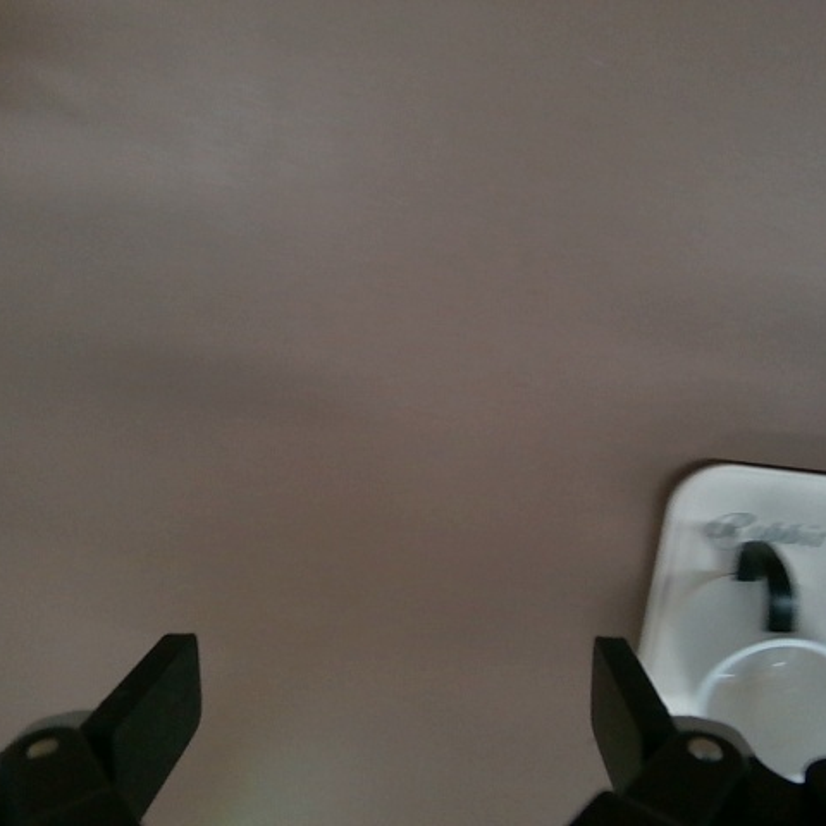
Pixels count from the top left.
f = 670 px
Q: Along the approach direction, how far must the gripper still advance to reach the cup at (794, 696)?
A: 23.9 cm
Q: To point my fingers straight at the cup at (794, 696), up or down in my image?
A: Down
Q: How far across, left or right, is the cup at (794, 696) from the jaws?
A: Right 23.3 cm
